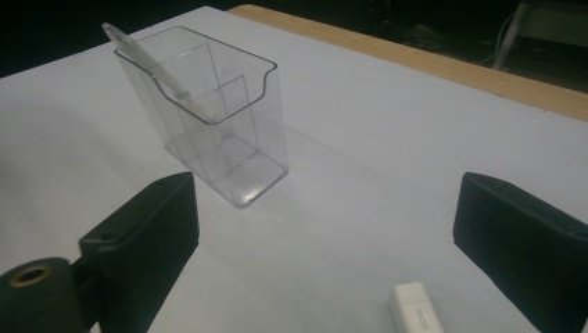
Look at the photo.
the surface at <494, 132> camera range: 29.2 cm
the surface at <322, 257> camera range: 21.1 cm
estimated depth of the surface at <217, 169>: 22.2 cm
